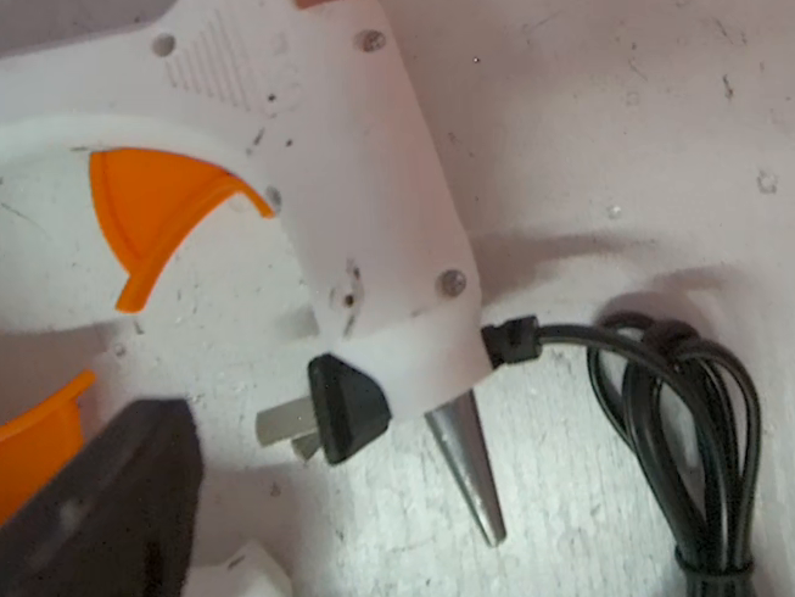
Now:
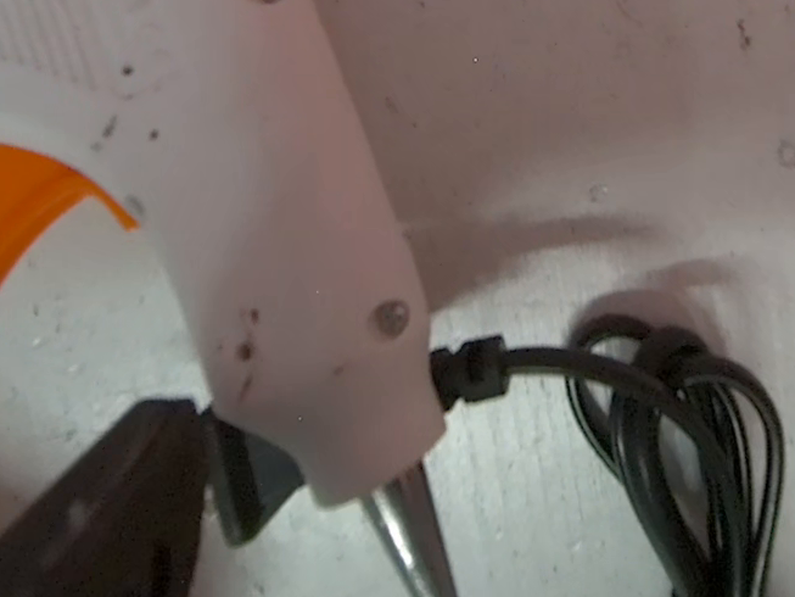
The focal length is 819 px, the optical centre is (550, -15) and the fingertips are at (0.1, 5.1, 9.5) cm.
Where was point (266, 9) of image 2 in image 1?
[367, 55]
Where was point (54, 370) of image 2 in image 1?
[189, 345]
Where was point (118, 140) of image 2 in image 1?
[264, 147]
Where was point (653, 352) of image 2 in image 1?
[656, 335]
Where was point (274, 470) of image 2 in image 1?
[363, 404]
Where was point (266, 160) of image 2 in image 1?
[366, 162]
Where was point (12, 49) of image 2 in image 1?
[192, 81]
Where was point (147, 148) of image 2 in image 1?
[284, 152]
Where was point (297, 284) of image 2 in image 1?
[386, 251]
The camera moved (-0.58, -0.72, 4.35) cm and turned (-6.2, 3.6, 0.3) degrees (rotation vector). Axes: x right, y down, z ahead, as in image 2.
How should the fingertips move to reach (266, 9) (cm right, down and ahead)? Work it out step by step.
In image 1: (367, 55)
Lens distortion: small
Corrected for the turn = (367, 55) rotated by (6.2, -3.6, -0.3) degrees = (313, -32)
Disparity in x = 313 - 266 = 47 px
Pixels from centre = 313 - 550 = -237 px
Depth = (focal length * move right - pixels from centre * move ahead) / disparity = (819 * (-0.58) - (-237) * 4.35) / 47 = (-475.02 - (-1030.95)) / 47 = 555.93 / 47 = 11.8 cm
Right of the camera = (x - centre x) * depth / focal length = (266 - 550) * 11.8 / 819 = -4.1 cm
Down from the camera = (y - centre y) * depth / focal length = (9 - (-15)) * 11.8 / 819 = 0.3 cm
Offset = (right, down, depth) - fingertips = (-4.1, 0.3, 11.8) - (0.1, 5.1, 9.5) = (-4.2, -4.8, 2.3) cm
Between the fingers? no
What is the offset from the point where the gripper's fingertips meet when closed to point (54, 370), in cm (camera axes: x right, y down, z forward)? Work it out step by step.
In image 1: (189, 345)
Lens distortion: small
Corrected for the turn = (189, 345) rotated by (6.2, -3.6, -0.3) degrees = (144, 254)
Disparity in y = 254 - 370 = -116 px
Pixels from centre = 254 - (-15) = 269 px
Depth = (focal length * move down - pixels from centre * move ahead) / disparity = (819 * (-0.72) - 269 * 4.35) / (-116) = (-589.68 - 1170.15) / (-116) = -1759.83 / (-116) = 15.2 cm
Right of the camera ~ -9.2 cm
Down from the camera ~ 6.7 cm
Offset = (right, down, depth) - fingertips = (-9.2, 6.7, 15.2) - (0.1, 5.1, 9.5) = (-9.3, 1.6, 5.7) cm
Between the fingers? no
